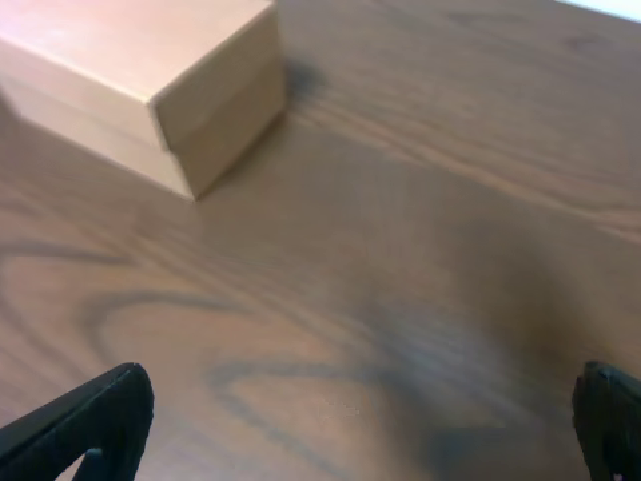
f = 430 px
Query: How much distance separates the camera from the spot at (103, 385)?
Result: 3.3 inches
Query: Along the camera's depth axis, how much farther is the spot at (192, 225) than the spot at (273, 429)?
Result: 3.2 inches
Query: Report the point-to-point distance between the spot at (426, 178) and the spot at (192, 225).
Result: 7.5 inches
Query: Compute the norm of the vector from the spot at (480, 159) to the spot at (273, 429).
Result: 10.7 inches
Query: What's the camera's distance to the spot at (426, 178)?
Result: 14.2 inches
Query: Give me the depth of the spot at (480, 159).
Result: 14.6 inches
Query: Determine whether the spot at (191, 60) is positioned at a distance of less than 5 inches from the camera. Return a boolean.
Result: false
